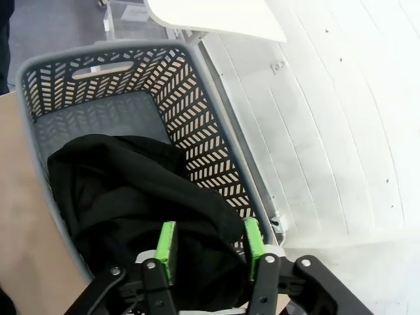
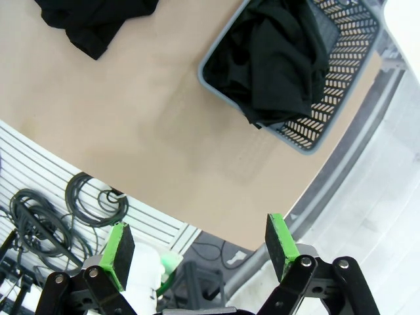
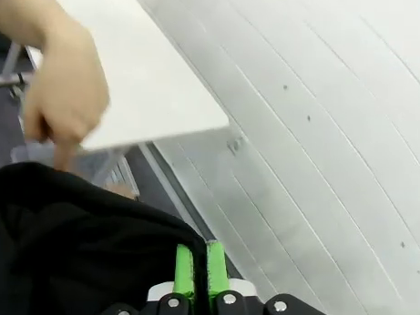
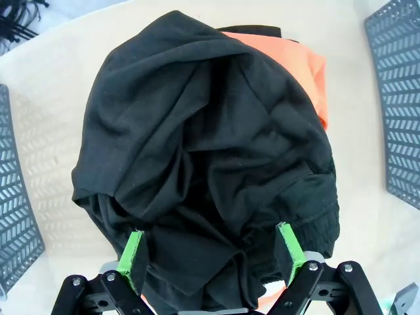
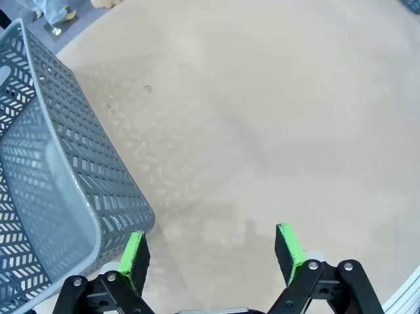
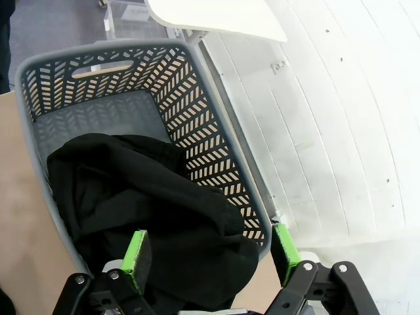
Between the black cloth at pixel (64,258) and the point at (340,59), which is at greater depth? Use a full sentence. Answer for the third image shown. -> Between the black cloth at pixel (64,258) and the point at (340,59), the greater distance from the camera belongs to the point at (340,59).
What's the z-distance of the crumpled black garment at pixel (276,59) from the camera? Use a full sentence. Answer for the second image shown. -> Relative to the camera, the crumpled black garment at pixel (276,59) sits at a depth of 26.4 cm.
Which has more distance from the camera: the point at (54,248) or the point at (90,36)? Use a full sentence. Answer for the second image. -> Of the point at (90,36) and the point at (54,248), the one sitting further away is the point at (54,248).
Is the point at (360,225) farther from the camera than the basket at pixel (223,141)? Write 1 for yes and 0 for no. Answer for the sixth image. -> 1
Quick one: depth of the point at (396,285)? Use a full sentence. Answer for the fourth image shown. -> The distance from the camera to the point at (396,285) is 33.8 cm.
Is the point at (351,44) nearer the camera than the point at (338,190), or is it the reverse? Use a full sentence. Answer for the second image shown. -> Of the point at (351,44) and the point at (338,190), nearest the camera position is the point at (351,44).
